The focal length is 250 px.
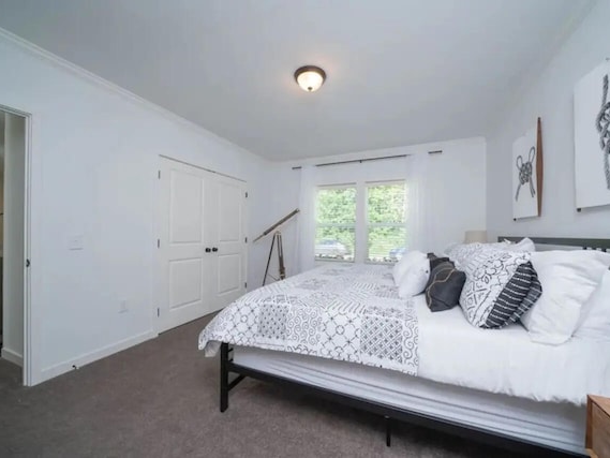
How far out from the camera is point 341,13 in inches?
58.9

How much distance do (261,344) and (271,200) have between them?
3.49 m

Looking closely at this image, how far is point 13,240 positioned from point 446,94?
4.12 meters

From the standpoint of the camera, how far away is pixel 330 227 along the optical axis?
427cm

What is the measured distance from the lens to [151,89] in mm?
2402

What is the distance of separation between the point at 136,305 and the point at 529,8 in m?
3.87

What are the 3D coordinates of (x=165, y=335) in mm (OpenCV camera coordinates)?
(-1530, 1176, 2808)

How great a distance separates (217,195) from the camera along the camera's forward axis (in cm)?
360

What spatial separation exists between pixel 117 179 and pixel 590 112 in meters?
3.55

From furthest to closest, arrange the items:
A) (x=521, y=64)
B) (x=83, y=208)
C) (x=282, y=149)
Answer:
(x=282, y=149) → (x=83, y=208) → (x=521, y=64)

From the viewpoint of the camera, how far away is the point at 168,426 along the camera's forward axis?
1487 millimetres

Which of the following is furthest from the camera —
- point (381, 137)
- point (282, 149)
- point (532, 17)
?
point (282, 149)

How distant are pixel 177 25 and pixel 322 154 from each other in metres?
2.79

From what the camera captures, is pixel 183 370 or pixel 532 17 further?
pixel 183 370

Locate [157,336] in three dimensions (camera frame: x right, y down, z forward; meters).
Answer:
(-1.60, 1.17, 2.77)

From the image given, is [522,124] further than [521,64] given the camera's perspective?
Yes

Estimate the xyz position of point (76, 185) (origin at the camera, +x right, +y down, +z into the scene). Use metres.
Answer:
(-1.90, -0.37, 2.16)

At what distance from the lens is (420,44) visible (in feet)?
5.60

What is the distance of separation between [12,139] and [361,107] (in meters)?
3.16

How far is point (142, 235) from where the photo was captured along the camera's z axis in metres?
2.66

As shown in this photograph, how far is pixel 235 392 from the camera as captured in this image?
182cm

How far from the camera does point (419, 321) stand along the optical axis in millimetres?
1216

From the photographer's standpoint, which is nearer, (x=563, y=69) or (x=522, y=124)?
(x=563, y=69)
